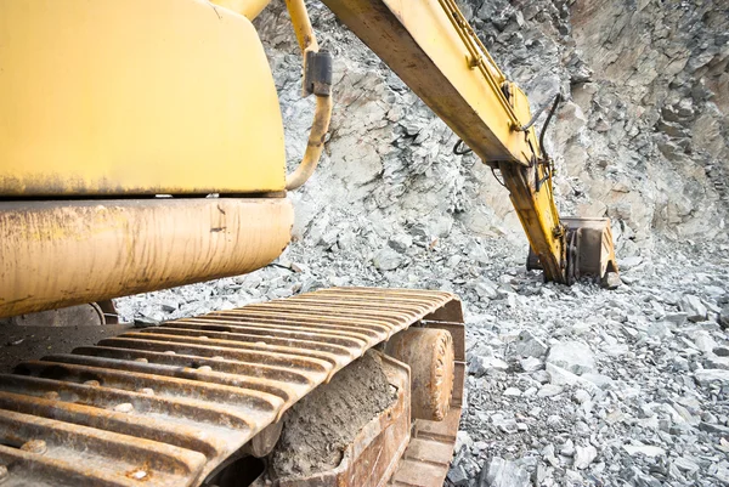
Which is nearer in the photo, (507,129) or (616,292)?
(507,129)

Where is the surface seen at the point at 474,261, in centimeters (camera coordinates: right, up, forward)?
(175, -29, 817)

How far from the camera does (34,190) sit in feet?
2.95

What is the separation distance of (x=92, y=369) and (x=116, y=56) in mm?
778

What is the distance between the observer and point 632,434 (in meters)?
2.73

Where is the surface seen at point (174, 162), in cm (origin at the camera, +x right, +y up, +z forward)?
(-42, 18, 113)

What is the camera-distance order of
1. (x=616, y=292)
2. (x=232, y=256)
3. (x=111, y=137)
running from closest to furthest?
(x=111, y=137) → (x=232, y=256) → (x=616, y=292)

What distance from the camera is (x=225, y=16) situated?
4.27 ft

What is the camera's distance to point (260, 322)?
6.38ft

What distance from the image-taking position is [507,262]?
8.05m

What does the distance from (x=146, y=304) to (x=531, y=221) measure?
4.23 meters

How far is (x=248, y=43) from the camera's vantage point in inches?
53.4

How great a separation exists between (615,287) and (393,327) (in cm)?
565

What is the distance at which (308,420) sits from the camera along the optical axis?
5.08 ft

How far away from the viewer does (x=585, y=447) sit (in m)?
2.57

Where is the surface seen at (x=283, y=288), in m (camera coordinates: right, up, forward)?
(-0.99, -0.55, 6.27)

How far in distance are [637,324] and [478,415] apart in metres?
2.54

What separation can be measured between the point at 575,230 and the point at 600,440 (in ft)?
13.5

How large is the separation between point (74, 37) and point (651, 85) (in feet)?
52.2

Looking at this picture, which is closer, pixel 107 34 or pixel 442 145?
pixel 107 34

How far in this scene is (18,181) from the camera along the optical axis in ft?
2.87

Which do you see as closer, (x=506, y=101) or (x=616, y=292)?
(x=506, y=101)

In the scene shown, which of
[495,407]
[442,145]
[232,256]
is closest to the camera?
[232,256]
